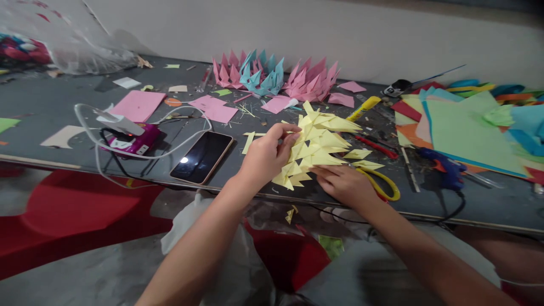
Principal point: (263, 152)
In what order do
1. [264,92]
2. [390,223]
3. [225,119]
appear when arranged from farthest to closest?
[264,92] → [225,119] → [390,223]

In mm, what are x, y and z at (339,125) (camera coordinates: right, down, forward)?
(114, -54, 202)

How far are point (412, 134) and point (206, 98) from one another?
2.049 ft

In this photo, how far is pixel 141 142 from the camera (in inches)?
10.86

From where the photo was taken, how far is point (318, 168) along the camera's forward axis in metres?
0.259

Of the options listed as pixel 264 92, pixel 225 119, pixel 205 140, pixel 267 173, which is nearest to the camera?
pixel 267 173

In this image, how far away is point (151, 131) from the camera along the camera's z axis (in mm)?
298

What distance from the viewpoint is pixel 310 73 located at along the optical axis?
1.462 feet

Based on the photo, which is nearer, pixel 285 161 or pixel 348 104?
pixel 285 161

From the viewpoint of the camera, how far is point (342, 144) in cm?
19.8

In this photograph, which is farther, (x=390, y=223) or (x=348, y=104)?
(x=348, y=104)

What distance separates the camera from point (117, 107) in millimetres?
349

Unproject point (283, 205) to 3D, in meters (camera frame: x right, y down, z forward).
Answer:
(0.133, 0.467, 0.892)

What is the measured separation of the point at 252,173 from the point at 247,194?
0.038 meters

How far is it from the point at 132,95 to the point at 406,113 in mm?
833

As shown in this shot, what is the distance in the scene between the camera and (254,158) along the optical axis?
0.175 metres

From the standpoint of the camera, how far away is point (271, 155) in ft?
0.558

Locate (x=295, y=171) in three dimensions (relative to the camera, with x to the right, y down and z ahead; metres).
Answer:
(0.048, 0.037, 0.203)

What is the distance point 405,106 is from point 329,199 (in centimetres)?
51.7

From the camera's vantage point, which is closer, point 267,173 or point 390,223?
point 267,173

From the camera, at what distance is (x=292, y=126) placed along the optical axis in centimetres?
18.0

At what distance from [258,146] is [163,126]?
0.304 meters

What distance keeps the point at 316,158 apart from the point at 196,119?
0.330 m
